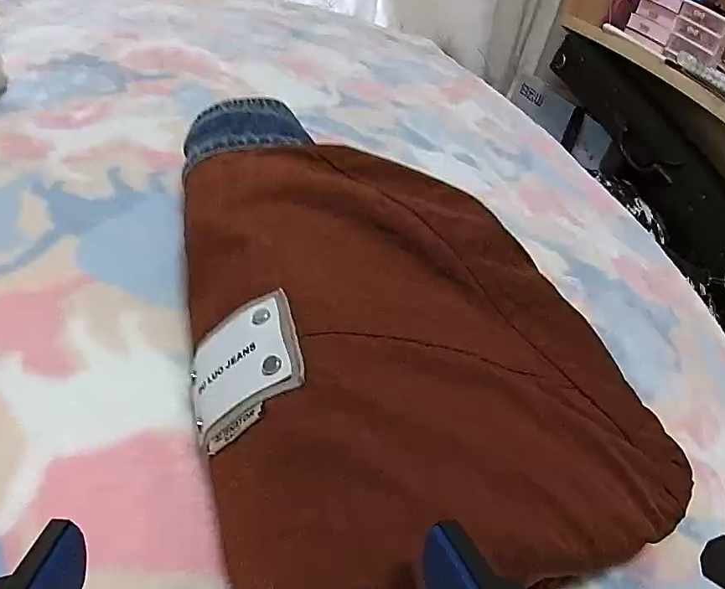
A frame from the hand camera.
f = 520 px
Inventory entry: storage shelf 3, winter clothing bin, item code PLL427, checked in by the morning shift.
Checking: how far is pixel (183, 469) from my camera right now? Say it as you would aloud. Eight inches
Estimate the distance from the camera to the rust-brown garment located at (418, 361). Say it as you would aloud. Eight inches
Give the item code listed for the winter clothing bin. The item code for the winter clothing bin is PLL427.
What is the depth value of pixel (613, 477)? Say it as you would aloud. Eight inches
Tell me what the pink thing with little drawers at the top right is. It is a small pink drawer organizer sitting on a wooden surface.
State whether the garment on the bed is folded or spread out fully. Folded
How far back from the lens is the white patch label located at (245, 365)? Say it as you would aloud. Seven inches
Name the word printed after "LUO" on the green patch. The patch is white, not green; the word is "JEANS".
